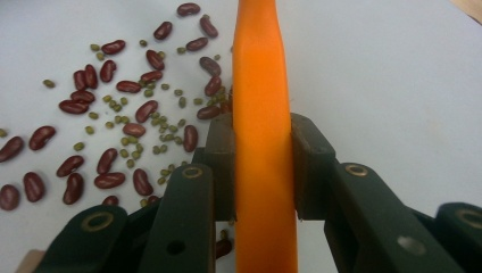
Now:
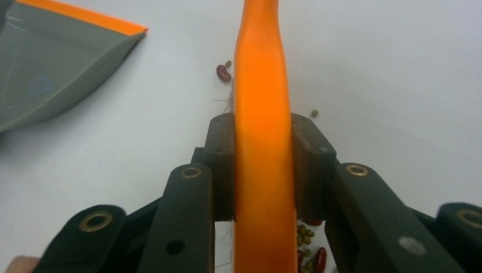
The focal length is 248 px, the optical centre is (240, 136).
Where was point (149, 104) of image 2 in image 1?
[101, 12]
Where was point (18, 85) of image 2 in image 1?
out of view
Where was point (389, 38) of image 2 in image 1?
[340, 34]
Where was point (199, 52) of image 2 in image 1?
out of view
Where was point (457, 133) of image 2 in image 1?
[367, 121]
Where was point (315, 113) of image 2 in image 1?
hidden
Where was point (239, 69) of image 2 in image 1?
moved
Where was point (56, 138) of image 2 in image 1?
out of view
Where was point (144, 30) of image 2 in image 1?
out of view
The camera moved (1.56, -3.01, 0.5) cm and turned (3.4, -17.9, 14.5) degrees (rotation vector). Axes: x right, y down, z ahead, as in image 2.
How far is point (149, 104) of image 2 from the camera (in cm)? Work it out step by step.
In image 1: (101, 12)
Lens distortion: small
Without the rotation = (101, 12) rotated by (-3.4, 17.9, -14.5) degrees = (171, 68)
Disparity in y = 68 - 104 = -36 px
Pixels from centre = 68 - 136 = -68 px
Depth = (focal length · move down - pixels from centre · move ahead) / disparity = (248 · (-3.01) - (-68) · 0.5) / (-36) = (-746.48 - (-34)) / (-36) = -712.48 / (-36) = 19.8 cm
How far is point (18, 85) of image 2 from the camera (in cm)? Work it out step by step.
In image 1: out of view, so can't triangulate
Estimated depth ≈ 22.8 cm
